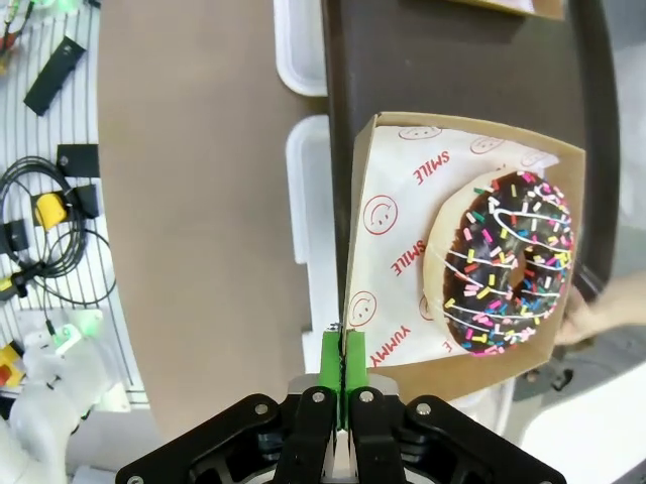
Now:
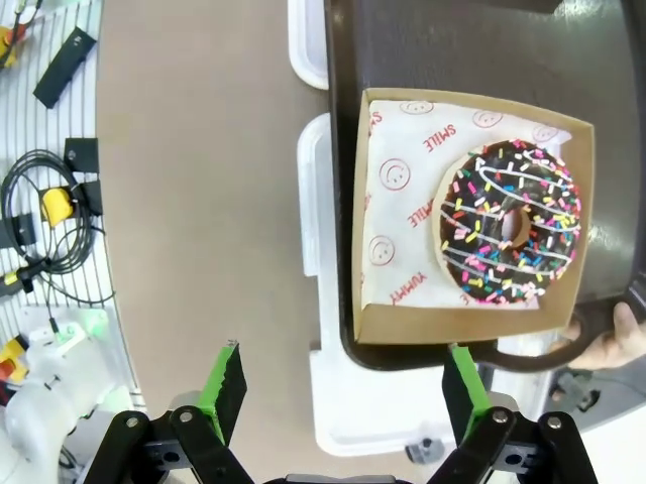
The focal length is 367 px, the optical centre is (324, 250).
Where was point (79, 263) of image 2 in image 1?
[73, 266]
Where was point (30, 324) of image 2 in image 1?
[24, 328]
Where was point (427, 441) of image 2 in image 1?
hidden
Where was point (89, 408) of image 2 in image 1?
[87, 408]
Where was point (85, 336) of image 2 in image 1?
[81, 337]
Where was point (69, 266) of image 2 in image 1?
[63, 269]
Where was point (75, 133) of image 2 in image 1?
[66, 140]
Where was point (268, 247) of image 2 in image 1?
[261, 239]
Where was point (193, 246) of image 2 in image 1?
[191, 241]
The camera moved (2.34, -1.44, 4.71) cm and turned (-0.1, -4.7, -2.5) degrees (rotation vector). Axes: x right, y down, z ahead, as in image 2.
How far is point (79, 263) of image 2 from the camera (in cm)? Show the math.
In image 1: (73, 266)
Lens distortion: too large to triangulate
Estimated depth ≈ 56.1 cm
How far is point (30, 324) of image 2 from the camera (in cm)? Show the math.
In image 1: (24, 328)
Lens distortion: too large to triangulate
Estimated depth ≈ 57.2 cm
